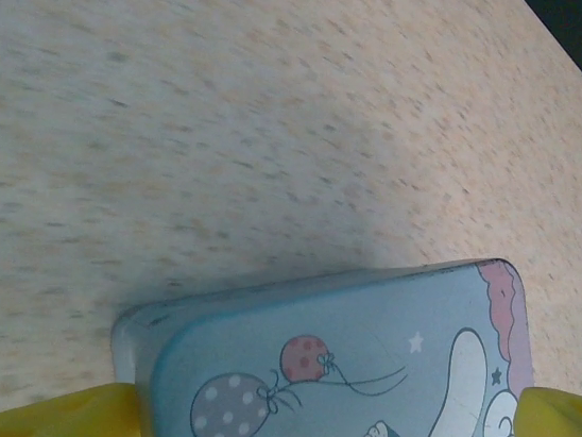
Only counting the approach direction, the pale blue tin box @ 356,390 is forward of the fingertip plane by 1.0 cm.
